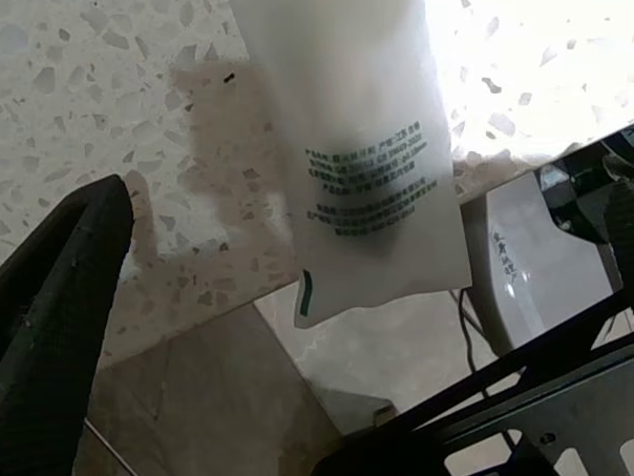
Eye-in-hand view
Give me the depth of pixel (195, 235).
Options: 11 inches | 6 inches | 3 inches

6 inches

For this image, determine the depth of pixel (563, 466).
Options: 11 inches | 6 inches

11 inches

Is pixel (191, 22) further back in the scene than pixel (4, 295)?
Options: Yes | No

Yes

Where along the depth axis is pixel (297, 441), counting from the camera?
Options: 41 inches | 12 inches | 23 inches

41 inches

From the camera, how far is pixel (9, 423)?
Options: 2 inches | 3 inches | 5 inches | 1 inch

3 inches

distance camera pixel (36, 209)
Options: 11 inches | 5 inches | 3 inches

5 inches

